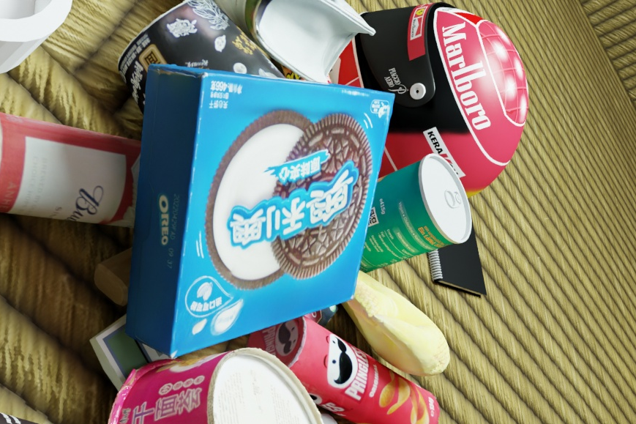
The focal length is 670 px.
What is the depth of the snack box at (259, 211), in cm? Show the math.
Edges: (172, 65), (172, 357)
Physical span ≈ 23.3 cm
Span in pixels = 357 - 65 = 292 px
Depth = focal length × physical span / span in pixels = 670 × 23.3 / 292 = 53.5 cm
